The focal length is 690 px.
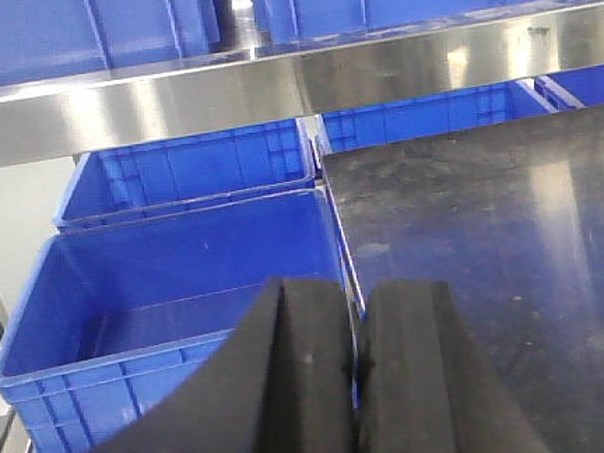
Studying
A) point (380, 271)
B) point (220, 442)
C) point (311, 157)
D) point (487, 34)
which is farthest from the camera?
point (311, 157)

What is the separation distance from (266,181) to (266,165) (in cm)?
3.4

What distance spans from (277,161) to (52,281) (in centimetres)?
53.3

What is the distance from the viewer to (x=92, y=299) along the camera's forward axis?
1.167m

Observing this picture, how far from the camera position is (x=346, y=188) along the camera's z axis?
57.9 cm

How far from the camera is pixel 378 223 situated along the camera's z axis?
0.525 meters

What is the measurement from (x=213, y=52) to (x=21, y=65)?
166 mm

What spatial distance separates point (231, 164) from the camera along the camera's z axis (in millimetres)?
1428

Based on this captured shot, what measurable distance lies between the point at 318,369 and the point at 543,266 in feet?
1.254

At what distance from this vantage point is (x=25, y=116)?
59.0 centimetres

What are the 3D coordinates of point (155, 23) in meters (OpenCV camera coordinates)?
(-0.129, -0.180, 0.607)

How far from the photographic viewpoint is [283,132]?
1.395m

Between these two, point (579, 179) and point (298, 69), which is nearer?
point (579, 179)

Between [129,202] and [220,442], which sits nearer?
[220,442]

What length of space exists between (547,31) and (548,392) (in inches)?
13.99

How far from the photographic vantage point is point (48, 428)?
0.908 metres

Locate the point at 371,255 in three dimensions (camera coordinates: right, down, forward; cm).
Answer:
(4.9, 2.0, 48.9)

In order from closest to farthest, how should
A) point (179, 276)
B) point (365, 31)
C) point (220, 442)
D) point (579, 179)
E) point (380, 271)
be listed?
1. point (220, 442)
2. point (380, 271)
3. point (579, 179)
4. point (365, 31)
5. point (179, 276)

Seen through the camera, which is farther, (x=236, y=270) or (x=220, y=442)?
(x=236, y=270)

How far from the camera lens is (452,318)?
0.104 meters

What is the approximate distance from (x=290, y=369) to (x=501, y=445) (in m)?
0.032

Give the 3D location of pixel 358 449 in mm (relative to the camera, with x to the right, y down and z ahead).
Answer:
(7, 27, 86)

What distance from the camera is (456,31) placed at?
22.94 inches
